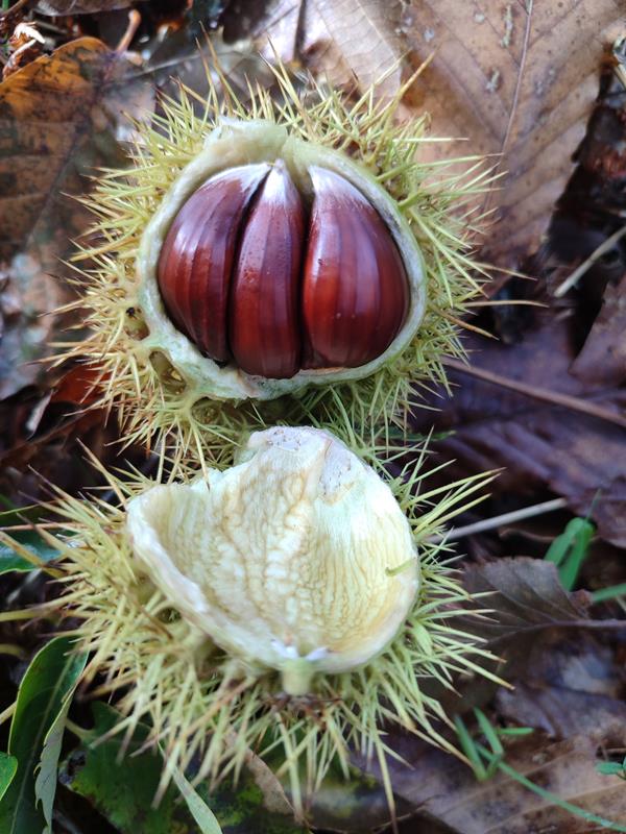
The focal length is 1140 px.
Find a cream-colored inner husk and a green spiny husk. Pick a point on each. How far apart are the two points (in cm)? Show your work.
Cream-colored inner husk: at (284, 555), depth ≈ 20.0 cm
Green spiny husk: at (256, 703), depth ≈ 17.0 cm
Difference across the image ≈ 1.9 cm
Depth difference = 20.0 − 17.0 = 3.0 cm
Total distance = √(difference across the image² + depth difference²) = √(1.9² + 3.0²) = 3.6 cm
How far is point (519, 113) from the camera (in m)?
0.23
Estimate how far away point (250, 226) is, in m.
0.19
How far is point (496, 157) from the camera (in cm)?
23.4
